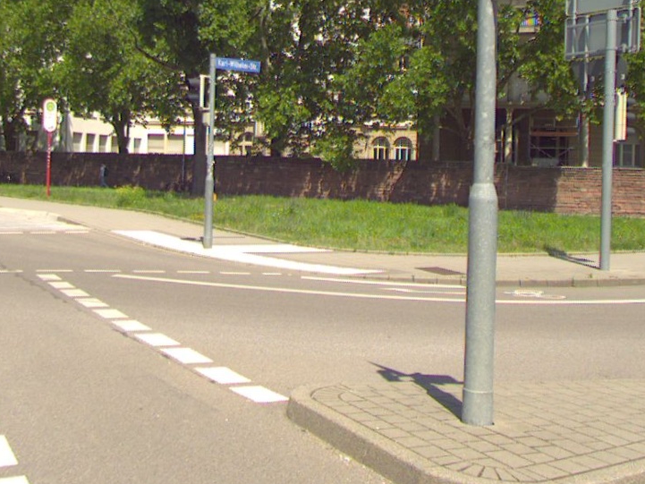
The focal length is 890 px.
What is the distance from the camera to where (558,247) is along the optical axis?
1935 cm

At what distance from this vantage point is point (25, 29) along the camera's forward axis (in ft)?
181

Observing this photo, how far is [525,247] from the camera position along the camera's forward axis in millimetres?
18586

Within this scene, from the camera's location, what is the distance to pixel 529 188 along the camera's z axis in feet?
148

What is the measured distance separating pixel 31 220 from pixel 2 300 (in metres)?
12.1

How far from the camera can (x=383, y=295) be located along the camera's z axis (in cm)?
1178

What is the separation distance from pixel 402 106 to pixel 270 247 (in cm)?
2547

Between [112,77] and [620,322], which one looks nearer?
[620,322]

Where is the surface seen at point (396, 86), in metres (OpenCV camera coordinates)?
(3.40, -6.98, 41.24)

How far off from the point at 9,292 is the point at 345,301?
3974mm

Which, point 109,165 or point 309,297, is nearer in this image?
point 309,297

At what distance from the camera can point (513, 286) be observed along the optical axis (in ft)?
46.5

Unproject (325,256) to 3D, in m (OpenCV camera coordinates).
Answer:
(0.02, 0.23, 16.16)

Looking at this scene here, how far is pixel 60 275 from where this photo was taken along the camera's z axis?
1147 centimetres

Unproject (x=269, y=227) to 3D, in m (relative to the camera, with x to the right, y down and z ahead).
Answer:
(-1.17, -0.31, 19.41)

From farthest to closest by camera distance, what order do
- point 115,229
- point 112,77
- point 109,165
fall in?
point 109,165 > point 112,77 > point 115,229

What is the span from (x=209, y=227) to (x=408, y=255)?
5321mm

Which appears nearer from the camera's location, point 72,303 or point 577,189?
point 72,303

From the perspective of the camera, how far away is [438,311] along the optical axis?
34.3 feet

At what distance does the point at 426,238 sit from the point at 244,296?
27.7ft

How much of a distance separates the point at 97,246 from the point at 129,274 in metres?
3.57

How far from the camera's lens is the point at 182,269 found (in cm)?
1310

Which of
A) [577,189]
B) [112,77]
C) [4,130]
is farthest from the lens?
[4,130]
